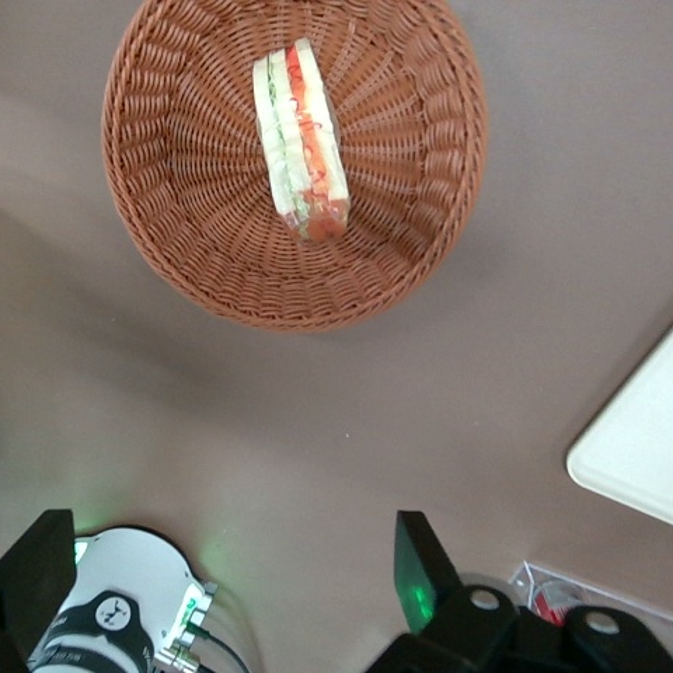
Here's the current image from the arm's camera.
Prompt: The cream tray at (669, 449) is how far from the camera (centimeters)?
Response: 53.5 cm

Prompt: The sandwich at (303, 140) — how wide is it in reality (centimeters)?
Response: 5.0 cm

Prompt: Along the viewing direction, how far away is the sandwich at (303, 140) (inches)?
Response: 14.3 in

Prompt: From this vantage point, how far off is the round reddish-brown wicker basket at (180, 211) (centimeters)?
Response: 49.1 cm

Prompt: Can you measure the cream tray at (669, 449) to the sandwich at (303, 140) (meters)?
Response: 0.473 m

